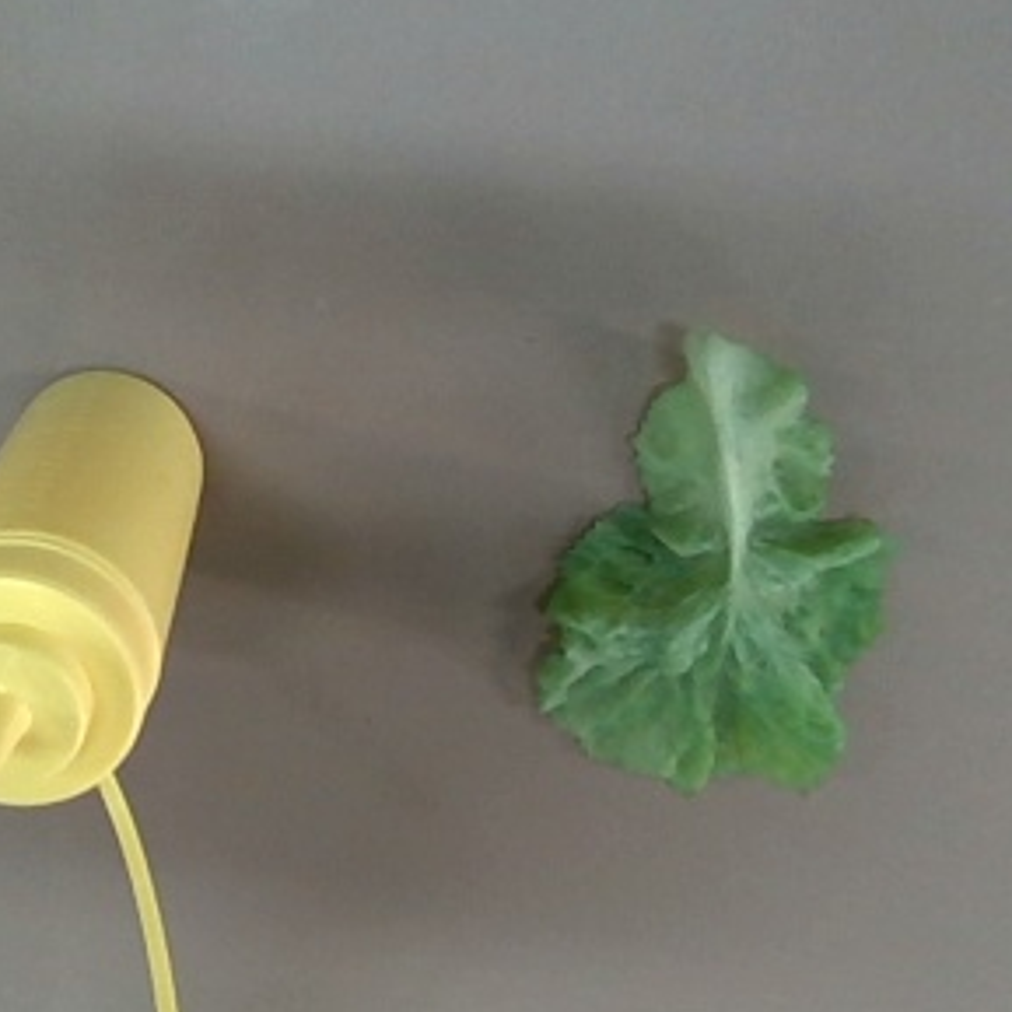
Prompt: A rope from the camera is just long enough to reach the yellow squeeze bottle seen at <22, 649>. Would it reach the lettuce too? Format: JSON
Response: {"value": "no"}

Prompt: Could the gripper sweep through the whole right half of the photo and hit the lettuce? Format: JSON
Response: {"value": "yes"}

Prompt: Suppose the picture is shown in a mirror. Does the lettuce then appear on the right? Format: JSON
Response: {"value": "no"}

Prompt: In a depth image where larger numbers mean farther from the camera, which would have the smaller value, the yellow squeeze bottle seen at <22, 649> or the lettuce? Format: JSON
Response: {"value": "the yellow squeeze bottle"}

